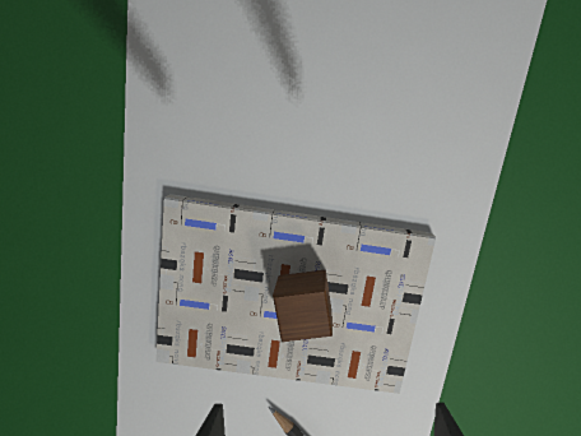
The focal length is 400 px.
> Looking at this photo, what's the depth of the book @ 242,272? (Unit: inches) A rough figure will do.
11 inches
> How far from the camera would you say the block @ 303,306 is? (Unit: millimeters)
245 millimeters
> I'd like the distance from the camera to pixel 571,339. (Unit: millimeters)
281 millimeters
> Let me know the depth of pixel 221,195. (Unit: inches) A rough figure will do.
11 inches
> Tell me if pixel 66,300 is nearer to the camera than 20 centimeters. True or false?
false
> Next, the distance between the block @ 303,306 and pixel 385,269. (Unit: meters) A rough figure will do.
0.06 meters
